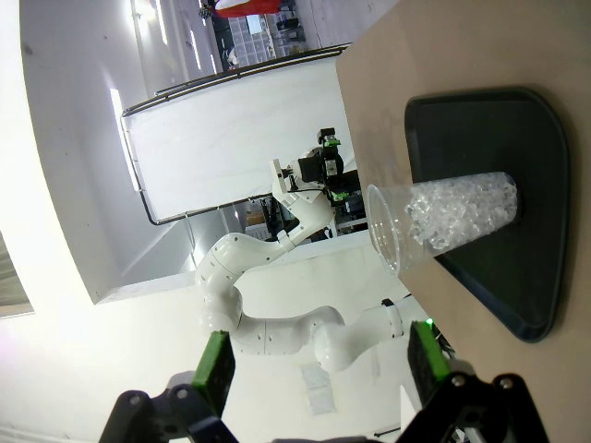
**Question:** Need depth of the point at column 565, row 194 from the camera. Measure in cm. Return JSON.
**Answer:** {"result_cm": 20.5}

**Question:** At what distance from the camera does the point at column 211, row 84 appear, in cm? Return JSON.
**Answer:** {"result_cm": 224.1}

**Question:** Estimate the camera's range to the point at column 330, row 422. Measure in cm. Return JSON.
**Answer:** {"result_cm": 240.8}

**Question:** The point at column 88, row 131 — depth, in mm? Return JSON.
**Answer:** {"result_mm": 2449}

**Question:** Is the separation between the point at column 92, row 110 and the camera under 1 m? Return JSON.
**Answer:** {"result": false}

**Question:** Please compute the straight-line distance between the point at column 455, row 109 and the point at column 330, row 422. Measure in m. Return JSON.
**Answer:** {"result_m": 2.674}

